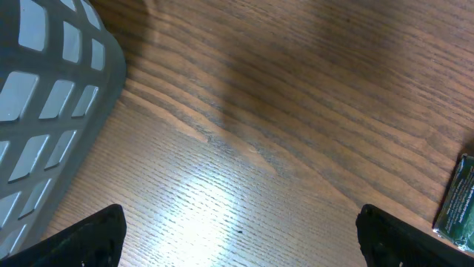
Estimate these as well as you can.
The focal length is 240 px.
You point straight at the green pack at 453,228 after moving 155 millimetres right and 64 millimetres down.
Along the tool axis, the green pack at 453,228 sits beyond the tool tip by 53 millimetres.
